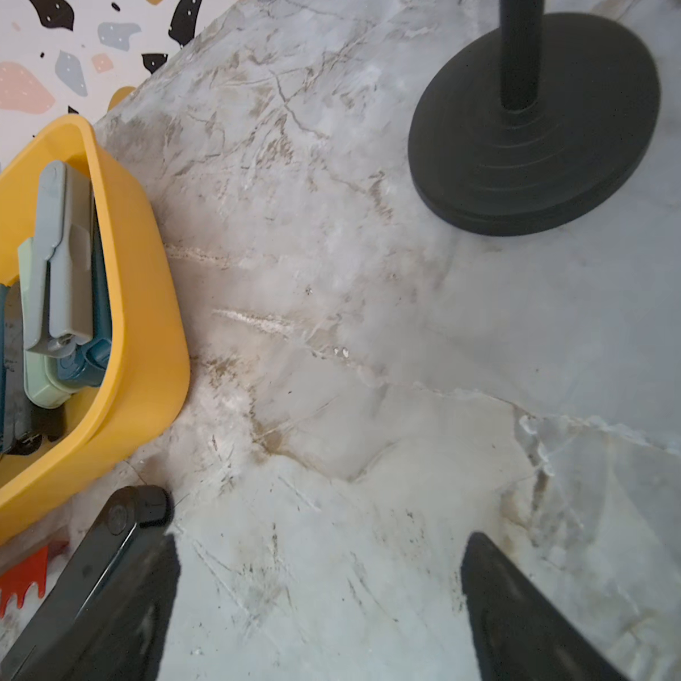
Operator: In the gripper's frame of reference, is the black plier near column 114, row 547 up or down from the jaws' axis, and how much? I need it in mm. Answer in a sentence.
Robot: The TCP, moving up or down in the tool frame to center on the black plier near column 114, row 547, needs to go 107 millimeters down.
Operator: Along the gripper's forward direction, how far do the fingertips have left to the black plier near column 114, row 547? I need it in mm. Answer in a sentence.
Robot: Along where the gripper points, the separation between its tips and the black plier near column 114, row 547 is 80 millimeters.
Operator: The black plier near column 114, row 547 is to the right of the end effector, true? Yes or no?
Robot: No
